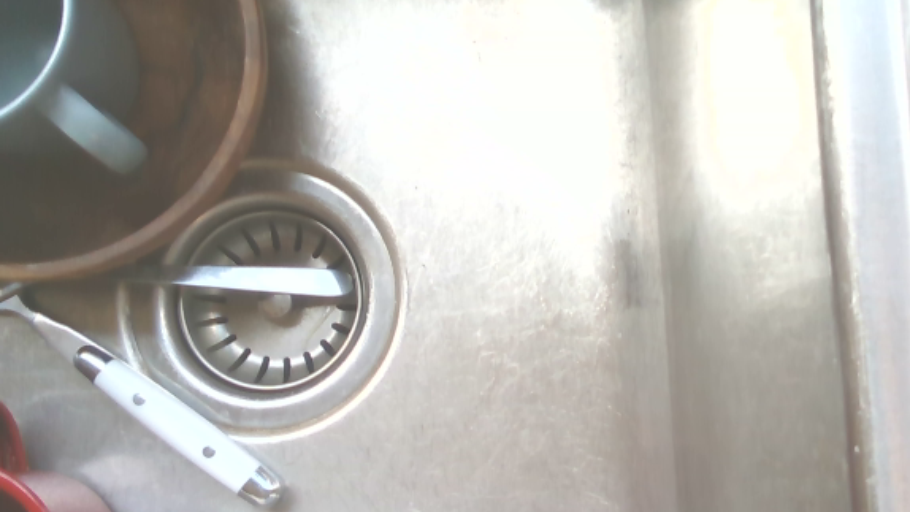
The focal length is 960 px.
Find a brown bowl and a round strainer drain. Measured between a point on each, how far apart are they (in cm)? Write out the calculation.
Brown bowl: at (206, 53), depth ~ 40.0 cm
Round strainer drain: at (259, 341), depth ~ 40.8 cm
Difference across the image ~ 12.2 cm
Depth difference = 40.8 - 40.0 = 0.8 cm
Total distance = sqrt(difference across the image**2 + depth difference**2) = sqrt(12.2**2 + 0.8**2) = 12.2 cm
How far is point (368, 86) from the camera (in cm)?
40.9
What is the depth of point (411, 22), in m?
0.410
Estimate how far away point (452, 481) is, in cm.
39.6
